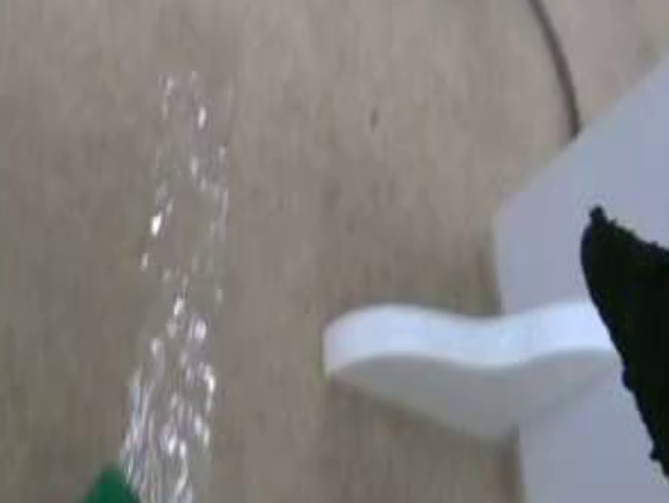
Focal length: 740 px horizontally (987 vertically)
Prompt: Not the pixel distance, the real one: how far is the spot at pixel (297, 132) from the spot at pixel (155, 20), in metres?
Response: ~0.109 m

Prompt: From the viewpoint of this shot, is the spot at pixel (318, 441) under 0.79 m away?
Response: Yes

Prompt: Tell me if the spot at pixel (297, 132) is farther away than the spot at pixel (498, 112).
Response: No

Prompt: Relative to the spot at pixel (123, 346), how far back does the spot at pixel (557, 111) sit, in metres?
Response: ~0.379 m

